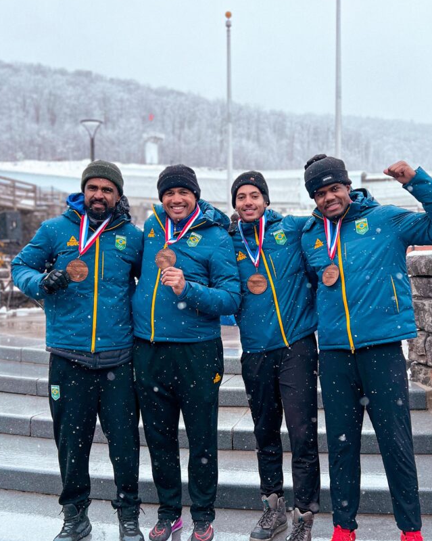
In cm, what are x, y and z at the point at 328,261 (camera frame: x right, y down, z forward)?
(51, -4, 264)

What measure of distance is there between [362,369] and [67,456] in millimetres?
1427

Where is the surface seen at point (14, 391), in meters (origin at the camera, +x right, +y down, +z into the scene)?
(-1.62, 0.96, 4.78)

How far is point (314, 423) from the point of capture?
2.73 m

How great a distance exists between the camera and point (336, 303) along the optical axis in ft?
8.57

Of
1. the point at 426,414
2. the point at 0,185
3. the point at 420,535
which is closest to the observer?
the point at 420,535

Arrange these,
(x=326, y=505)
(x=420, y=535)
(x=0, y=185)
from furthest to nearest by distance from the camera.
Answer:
1. (x=0, y=185)
2. (x=326, y=505)
3. (x=420, y=535)

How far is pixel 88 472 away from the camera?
313 centimetres

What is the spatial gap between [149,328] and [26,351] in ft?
10.7

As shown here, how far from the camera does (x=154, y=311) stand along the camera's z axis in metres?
2.69

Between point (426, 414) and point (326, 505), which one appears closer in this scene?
point (326, 505)

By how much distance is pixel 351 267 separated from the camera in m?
2.59

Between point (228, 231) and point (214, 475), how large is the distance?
3.83 ft

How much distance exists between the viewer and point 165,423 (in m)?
2.77

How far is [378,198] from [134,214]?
1288cm

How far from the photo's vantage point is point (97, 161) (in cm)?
276

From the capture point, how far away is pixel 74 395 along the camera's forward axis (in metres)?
2.76

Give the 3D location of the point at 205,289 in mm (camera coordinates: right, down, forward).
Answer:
(-44, 83, 2580)

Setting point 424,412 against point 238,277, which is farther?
point 424,412

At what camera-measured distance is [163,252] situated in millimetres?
2675

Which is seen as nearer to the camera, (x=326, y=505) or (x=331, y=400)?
(x=331, y=400)

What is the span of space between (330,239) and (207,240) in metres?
0.58

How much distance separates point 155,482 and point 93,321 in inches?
32.8
